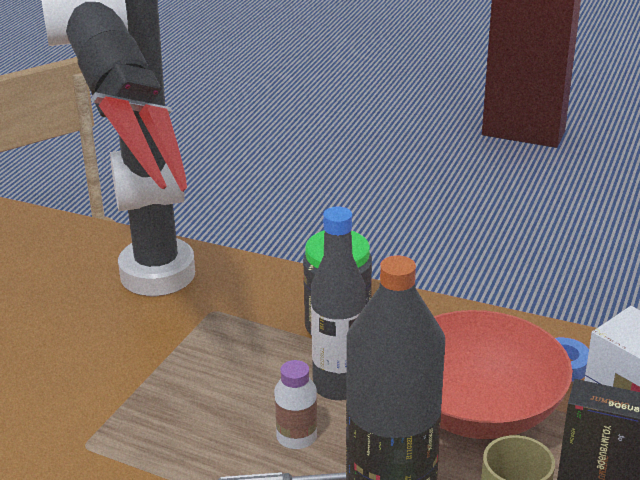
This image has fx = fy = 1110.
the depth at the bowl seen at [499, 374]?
129 cm
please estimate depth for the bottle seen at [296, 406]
117 cm
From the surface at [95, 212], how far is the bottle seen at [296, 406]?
145 cm
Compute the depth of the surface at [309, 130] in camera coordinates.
390 cm
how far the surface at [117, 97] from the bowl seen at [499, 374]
54 cm
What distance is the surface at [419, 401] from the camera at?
97 cm
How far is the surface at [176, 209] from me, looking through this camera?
346 cm
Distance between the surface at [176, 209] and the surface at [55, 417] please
224 cm
